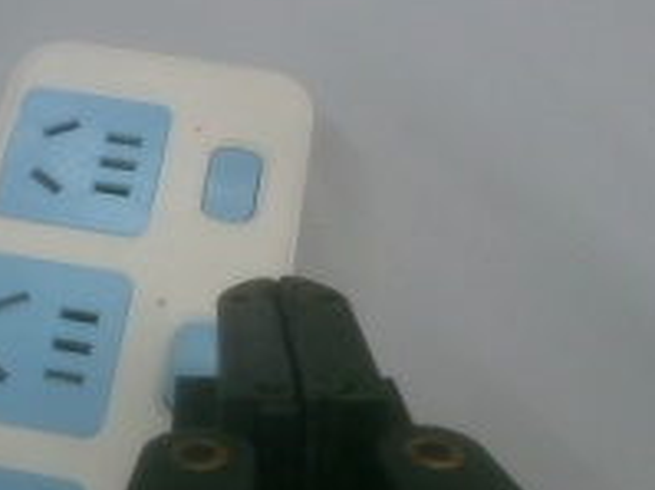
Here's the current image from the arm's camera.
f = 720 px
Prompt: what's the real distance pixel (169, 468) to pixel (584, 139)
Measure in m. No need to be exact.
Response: 0.18 m

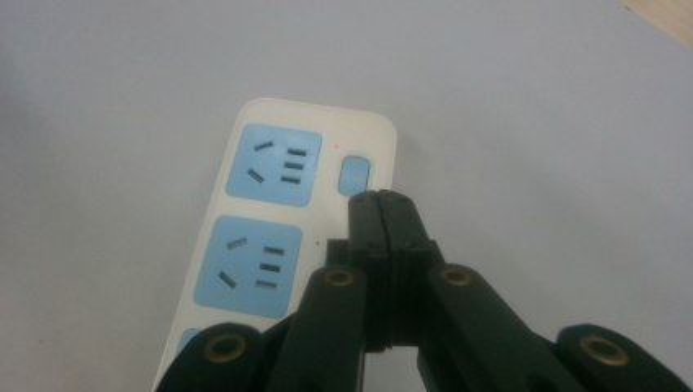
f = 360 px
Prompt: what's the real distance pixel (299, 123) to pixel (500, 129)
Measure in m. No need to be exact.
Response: 0.11 m

